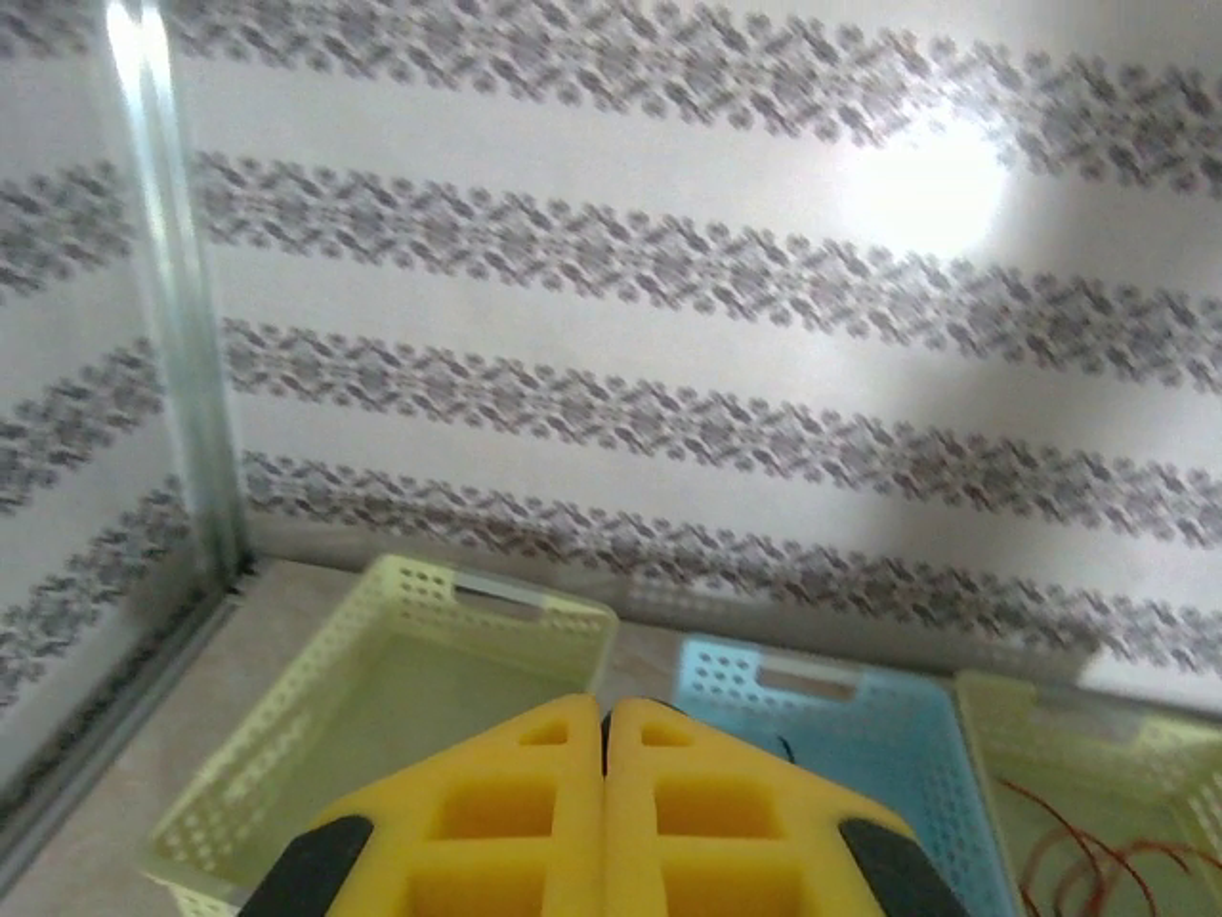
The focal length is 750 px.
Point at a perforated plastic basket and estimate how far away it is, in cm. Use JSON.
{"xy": [434, 650], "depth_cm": 65.6}
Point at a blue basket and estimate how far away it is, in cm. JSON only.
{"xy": [875, 730], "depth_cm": 59.8}
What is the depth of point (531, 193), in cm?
55.4
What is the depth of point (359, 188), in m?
0.56
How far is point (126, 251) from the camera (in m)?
0.55
